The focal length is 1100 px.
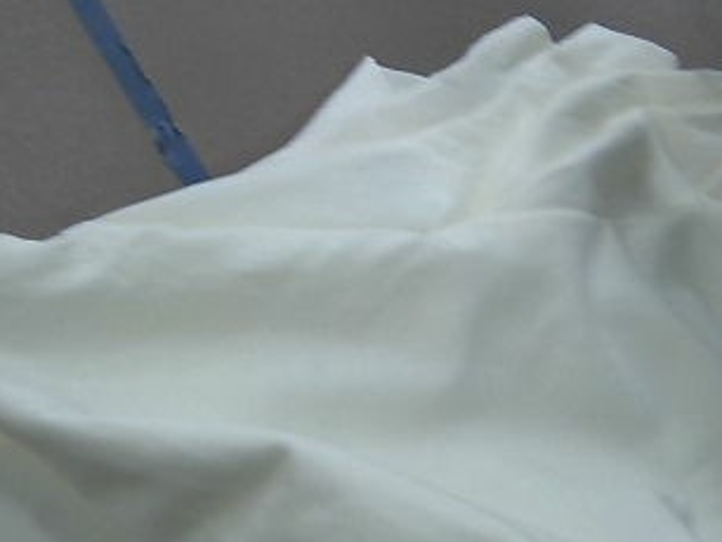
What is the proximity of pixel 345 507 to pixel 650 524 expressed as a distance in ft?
0.330

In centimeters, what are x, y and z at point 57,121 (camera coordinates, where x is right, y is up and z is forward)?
(-8.6, 4.2, 31.8)

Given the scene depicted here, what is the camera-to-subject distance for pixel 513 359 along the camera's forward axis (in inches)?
12.34

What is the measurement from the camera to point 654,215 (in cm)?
37.5

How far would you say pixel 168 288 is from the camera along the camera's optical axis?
0.284 metres

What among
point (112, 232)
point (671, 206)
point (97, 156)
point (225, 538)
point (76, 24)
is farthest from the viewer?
point (671, 206)

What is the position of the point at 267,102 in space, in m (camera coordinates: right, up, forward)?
(-0.030, 0.054, 0.358)

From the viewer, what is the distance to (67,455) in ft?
0.789

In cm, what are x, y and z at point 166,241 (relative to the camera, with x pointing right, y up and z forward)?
(-5.1, 0.8, 29.2)

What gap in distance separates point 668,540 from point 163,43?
21.6cm

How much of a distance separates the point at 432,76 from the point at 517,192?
65 millimetres

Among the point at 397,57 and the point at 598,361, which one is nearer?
the point at 598,361

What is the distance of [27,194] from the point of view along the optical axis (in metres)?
0.295

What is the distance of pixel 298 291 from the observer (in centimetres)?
29.8

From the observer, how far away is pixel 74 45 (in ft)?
1.114

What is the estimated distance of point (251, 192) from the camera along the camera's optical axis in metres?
0.323

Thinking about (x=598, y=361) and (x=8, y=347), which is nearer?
(x=8, y=347)

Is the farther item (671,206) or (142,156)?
(671,206)

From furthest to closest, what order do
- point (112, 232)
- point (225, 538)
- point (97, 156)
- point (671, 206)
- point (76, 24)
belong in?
point (671, 206) > point (76, 24) > point (97, 156) > point (112, 232) > point (225, 538)

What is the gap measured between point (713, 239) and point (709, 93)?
79 millimetres

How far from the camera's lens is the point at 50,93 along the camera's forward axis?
1.061 ft

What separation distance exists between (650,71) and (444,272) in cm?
15.3

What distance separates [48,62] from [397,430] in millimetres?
151
